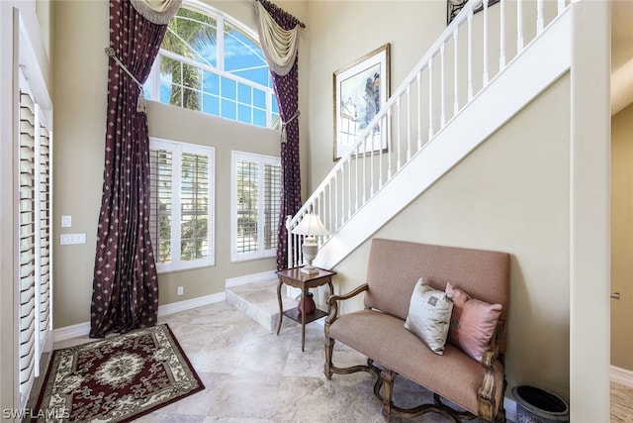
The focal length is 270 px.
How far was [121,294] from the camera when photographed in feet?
10.1

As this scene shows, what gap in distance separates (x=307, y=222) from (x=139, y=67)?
275 cm

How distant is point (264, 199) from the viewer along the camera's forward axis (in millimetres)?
4574

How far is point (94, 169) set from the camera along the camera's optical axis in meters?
3.05

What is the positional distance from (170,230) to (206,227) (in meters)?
0.47

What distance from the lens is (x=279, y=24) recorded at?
4605mm

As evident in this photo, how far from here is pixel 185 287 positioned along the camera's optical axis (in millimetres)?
3715

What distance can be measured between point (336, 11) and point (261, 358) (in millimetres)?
5259

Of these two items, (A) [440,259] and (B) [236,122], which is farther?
(B) [236,122]

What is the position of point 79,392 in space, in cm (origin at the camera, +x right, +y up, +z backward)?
(-180, -138, -205)

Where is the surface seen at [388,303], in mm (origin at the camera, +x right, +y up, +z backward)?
(629, -807, -2363)

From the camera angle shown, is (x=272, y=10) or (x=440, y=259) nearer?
(x=440, y=259)

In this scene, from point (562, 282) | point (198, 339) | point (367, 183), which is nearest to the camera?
point (562, 282)

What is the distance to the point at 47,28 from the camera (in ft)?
8.30

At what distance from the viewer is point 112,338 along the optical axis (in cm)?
289

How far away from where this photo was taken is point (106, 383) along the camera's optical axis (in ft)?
7.08

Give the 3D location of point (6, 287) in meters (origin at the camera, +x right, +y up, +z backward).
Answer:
(-1.51, -0.37, -1.31)

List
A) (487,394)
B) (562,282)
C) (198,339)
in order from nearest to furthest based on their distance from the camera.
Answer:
(487,394), (562,282), (198,339)

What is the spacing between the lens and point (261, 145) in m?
4.49

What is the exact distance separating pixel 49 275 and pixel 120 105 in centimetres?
193

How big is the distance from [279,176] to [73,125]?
2.72 metres

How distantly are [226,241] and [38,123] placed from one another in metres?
2.44

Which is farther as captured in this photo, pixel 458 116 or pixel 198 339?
pixel 198 339
